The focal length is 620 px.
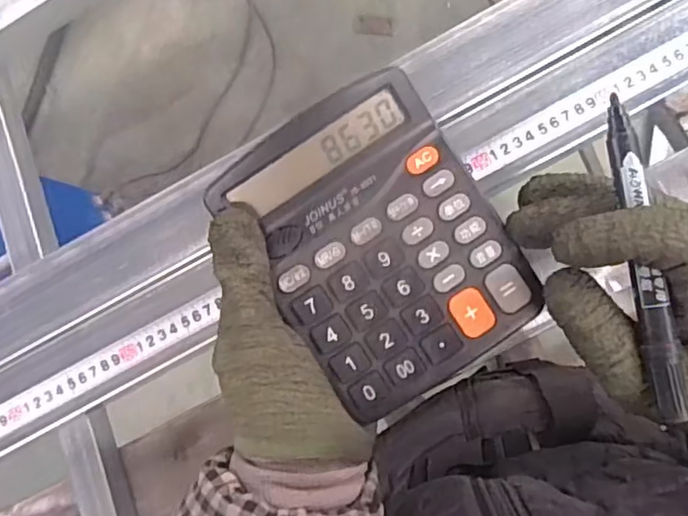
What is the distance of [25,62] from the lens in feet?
4.66

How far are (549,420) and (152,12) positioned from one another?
54.48 inches

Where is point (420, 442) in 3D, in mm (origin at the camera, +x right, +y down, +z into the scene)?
(57, 134, 452)

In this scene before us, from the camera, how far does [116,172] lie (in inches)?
56.61

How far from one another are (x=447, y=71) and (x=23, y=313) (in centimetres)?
37.7

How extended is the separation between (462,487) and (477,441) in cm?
12.7

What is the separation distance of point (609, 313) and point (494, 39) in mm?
262

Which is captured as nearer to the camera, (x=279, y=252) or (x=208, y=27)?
(x=279, y=252)

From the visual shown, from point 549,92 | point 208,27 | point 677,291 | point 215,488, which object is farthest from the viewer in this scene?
point 208,27

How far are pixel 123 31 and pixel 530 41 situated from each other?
50.78 inches

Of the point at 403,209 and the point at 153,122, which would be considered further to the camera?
the point at 153,122

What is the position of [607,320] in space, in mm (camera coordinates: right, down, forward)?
(116, 27, 266)

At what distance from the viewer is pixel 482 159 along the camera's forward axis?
443 millimetres

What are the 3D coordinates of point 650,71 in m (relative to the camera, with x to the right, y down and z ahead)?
(0.221, -0.134, 0.428)

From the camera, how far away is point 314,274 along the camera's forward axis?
309 mm

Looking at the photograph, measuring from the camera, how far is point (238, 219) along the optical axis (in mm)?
293

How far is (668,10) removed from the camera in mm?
430

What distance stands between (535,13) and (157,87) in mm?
1132

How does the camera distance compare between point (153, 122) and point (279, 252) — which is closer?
point (279, 252)

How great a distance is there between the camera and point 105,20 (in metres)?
1.48

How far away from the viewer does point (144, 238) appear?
1.587 feet

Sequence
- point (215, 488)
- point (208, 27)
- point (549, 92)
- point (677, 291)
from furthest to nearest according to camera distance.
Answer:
point (208, 27) → point (549, 92) → point (215, 488) → point (677, 291)

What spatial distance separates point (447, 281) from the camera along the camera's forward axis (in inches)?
11.95
